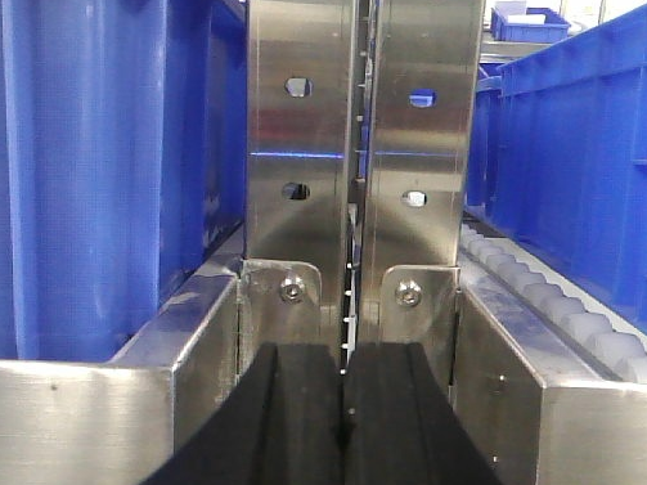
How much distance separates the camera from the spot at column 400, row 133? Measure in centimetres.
About 29.5 centimetres.

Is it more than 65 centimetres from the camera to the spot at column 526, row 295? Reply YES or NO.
NO.

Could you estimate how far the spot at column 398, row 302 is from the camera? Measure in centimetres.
About 31.5 centimetres.

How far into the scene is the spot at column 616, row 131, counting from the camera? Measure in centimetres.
About 33.3 centimetres.

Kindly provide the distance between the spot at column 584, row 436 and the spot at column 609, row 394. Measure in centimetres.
About 1.6 centimetres.

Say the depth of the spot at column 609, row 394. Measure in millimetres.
About 212 millimetres.

